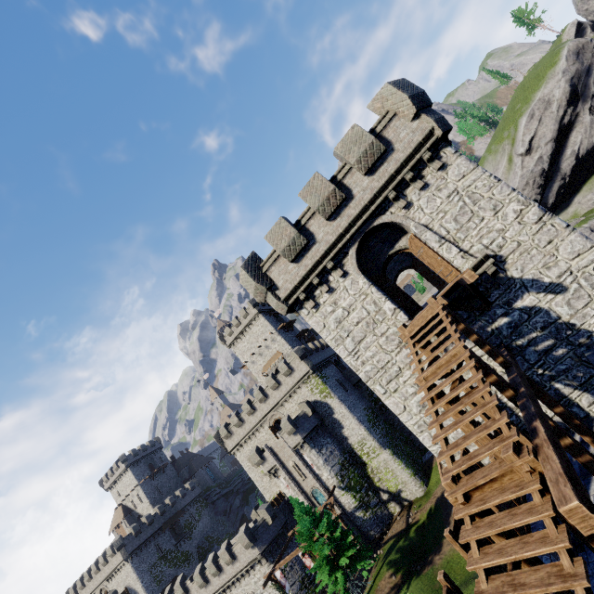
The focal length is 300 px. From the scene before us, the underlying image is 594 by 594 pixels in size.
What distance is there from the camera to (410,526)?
31.7 meters

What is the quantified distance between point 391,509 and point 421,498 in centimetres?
446

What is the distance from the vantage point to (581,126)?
52.2m

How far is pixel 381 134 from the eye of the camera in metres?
12.9

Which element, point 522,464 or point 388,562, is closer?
point 522,464

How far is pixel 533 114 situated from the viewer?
175 feet

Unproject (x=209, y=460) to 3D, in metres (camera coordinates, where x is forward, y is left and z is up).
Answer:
(79.50, 23.48, -43.85)

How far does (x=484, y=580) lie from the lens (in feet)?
15.8

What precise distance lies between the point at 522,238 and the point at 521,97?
229 ft

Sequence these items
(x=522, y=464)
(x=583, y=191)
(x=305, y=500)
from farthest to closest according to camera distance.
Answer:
1. (x=583, y=191)
2. (x=305, y=500)
3. (x=522, y=464)

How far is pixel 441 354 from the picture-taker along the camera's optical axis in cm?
1224

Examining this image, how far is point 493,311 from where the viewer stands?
11586mm

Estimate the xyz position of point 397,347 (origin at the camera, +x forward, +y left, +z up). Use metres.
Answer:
(12.89, -4.37, -2.20)

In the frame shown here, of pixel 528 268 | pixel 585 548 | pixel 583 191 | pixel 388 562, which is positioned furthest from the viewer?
pixel 583 191

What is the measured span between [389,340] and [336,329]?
2.41 m

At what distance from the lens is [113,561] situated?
178ft

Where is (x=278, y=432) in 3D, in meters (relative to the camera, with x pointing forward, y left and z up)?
(39.97, 2.44, -18.30)

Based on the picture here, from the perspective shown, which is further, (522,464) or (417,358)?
(417,358)

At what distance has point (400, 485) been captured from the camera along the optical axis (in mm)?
36594

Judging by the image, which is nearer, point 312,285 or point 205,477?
point 312,285

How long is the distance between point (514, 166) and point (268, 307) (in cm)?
5534

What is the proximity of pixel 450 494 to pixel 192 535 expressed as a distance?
258 ft

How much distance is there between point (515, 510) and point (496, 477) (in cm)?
55
